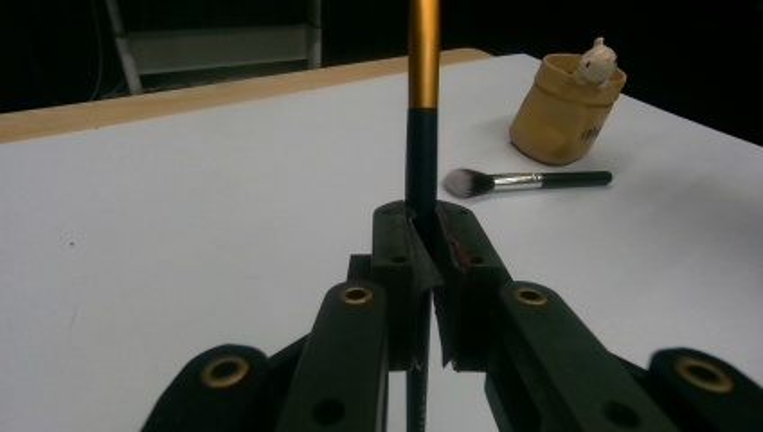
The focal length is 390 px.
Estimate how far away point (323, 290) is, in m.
0.216
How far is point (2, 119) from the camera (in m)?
0.336
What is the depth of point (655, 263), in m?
0.270
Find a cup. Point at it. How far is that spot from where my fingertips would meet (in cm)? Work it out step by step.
Where the fingertips would meet: at (415, 242), depth ≈ 11.4 cm
Cup: at (562, 108), depth ≈ 32.4 cm
Ahead = object depth − fingertip depth = 32.4 − 11.4 = 21.0 cm
Right of the fingertips ≈ 14.0 cm
Down from the fingertips ≈ -9.7 cm
Straight-line distance = √(ahead² + right² + down²) = √(21.0² + 14.0² + (-9.7)²) = 27.0 cm
